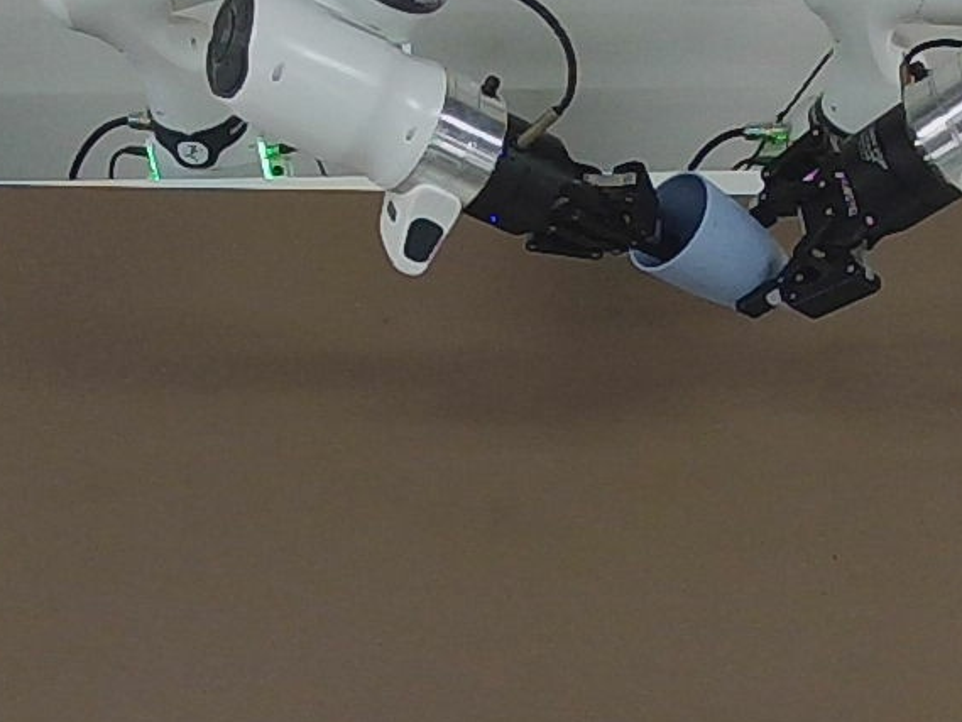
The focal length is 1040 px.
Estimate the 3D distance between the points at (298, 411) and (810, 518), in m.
0.515
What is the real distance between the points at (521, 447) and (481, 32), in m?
1.010
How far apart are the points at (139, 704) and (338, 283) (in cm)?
48.8
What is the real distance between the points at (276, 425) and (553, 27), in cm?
103.7
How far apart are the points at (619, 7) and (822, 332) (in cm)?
88.7
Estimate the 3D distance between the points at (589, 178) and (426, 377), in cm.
42.2
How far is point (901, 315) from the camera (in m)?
1.134
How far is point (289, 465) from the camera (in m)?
1.017
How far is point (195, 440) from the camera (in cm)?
102.9
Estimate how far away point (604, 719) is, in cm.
87.8
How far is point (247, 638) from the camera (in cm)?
91.6
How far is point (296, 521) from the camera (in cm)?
98.1
